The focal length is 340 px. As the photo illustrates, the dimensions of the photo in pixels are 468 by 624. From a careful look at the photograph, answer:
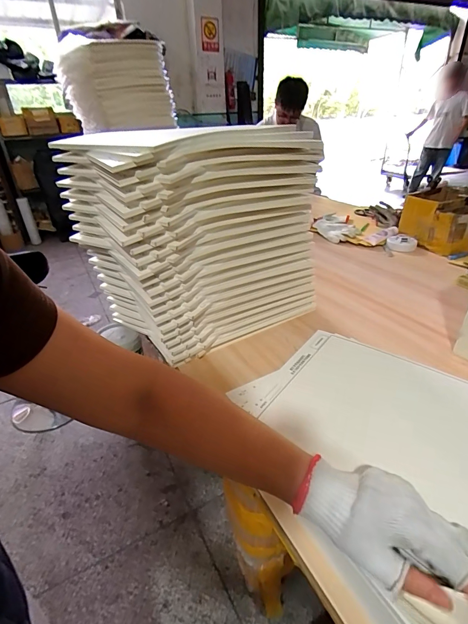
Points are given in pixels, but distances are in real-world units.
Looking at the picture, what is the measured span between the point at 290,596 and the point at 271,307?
0.881 m

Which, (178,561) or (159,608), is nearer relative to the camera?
(159,608)

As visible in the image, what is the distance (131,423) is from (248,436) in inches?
4.61

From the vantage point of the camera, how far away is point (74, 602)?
1025 mm

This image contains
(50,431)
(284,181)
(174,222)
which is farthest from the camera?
(50,431)

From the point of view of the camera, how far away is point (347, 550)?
293 mm

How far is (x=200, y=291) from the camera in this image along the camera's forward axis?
616mm

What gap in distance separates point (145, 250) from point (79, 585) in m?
1.144

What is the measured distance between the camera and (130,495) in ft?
4.296

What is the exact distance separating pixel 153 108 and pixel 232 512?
5.948 ft

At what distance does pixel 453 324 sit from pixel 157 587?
113.6 centimetres

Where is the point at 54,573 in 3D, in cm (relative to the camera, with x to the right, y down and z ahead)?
(-57.5, 83.8, 108.6)

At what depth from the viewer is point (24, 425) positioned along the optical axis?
1587 millimetres

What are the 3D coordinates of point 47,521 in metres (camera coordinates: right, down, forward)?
(-0.678, 0.762, 1.237)

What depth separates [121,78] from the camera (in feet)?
5.151

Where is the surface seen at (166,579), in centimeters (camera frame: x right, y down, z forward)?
(-21.3, 84.3, 106.8)

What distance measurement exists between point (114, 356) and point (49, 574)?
119.2 cm

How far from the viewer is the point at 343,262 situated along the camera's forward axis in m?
1.106

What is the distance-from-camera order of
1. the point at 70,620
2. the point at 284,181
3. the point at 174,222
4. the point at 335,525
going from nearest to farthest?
the point at 335,525, the point at 174,222, the point at 284,181, the point at 70,620

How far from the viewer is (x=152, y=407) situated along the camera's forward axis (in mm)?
338

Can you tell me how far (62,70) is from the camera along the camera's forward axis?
5.337 feet

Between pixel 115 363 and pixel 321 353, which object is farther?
pixel 321 353

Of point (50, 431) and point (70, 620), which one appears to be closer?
point (70, 620)
